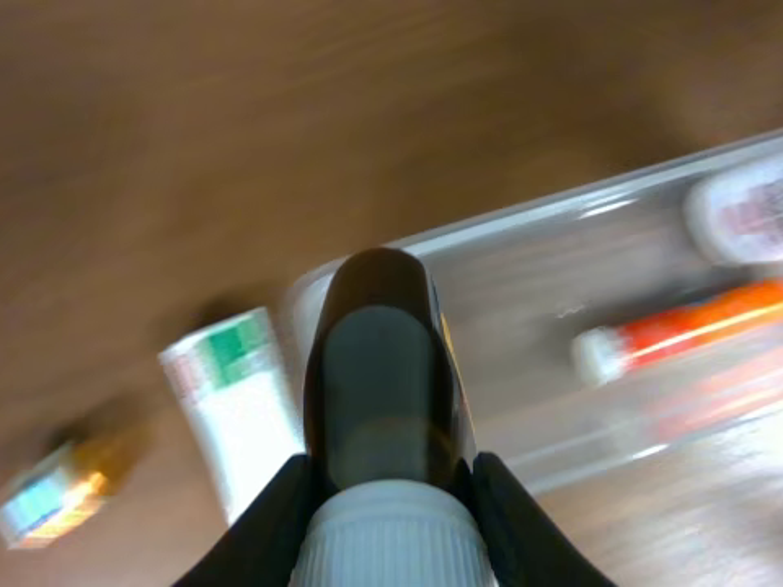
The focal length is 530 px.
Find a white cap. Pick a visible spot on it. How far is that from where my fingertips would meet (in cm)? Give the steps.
Where the fingertips would meet: pixel (394, 482), depth ~ 9.5 cm
White cap: pixel (392, 530), depth ~ 6.9 cm
Ahead = object depth - fingertip depth = 6.9 - 9.5 = -2.6 cm
Right of the fingertips ~ 0.0 cm
Down from the fingertips ~ -0.3 cm
Straight-line distance = sqrt(ahead**2 + right**2 + down**2) = sqrt((-2.6)**2 + 0.0**2 + (-0.3)**2) = 2.6 cm
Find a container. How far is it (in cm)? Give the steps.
Position in the image: (584, 260)
Opposite edges: (648, 168), (724, 426)
Apparent size = sqrt((724 - 648)**2 + (426 - 168)**2) = 269 px
True size ~ 18.6 cm
Distance from the camera = focal length * true size / apparent size = 530 * 18.6 / 269 = 36.6 cm
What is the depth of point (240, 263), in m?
0.338
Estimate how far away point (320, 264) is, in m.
0.342
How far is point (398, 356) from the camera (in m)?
0.100
